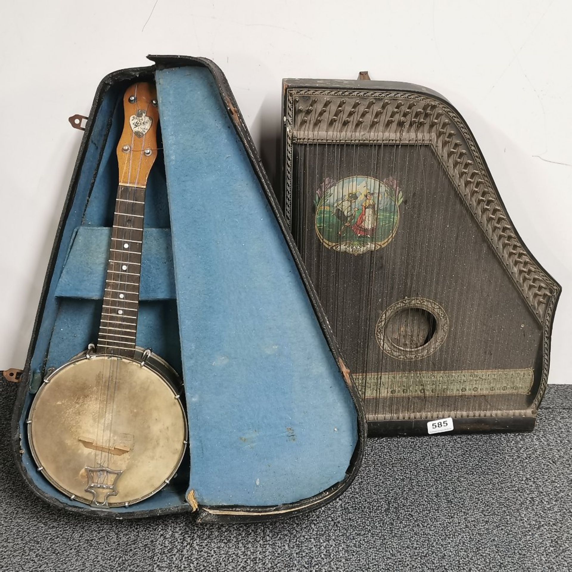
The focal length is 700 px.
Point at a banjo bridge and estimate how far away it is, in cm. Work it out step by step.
Location: (105, 448)
Edge pixels: (78, 440), (128, 451)
Apparent size = √((128 − 78)² + (451 − 440)²) = 51 px
Actual size ≈ 6.5 cm
Distance from the camera = focal length × actual size / apparent size = 700 × 6.5 / 51 = 89.2 cm
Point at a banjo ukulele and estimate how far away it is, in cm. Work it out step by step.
Location: (115, 380)
Edge pixels: (101, 506), (144, 83)
Apparent size = √((144 − 101)² + (506 − 83)²) = 425 px
Actual size ≈ 52.7 cm
Distance from the camera = focal length × actual size / apparent size = 700 × 52.7 / 425 = 86.8 cm
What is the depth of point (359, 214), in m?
0.946
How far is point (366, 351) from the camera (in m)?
1.006
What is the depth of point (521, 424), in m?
1.058
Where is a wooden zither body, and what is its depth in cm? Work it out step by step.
Location: (414, 257)
Edge pixels: (332, 82), (497, 428)
Apparent size = √((497 − 332)² + (428 − 82)²) = 383 px
Actual size ≈ 53.0 cm
Distance from the camera = focal length × actual size / apparent size = 700 × 53.0 / 383 = 96.9 cm
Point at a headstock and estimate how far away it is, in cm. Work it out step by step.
Location: (138, 135)
Edge pixels: (133, 185), (143, 82)
Apparent size = √((143 − 133)² + (185 − 82)²) = 103 px
Actual size ≈ 12.7 cm
Distance from the camera = focal length × actual size / apparent size = 700 × 12.7 / 103 = 86.3 cm
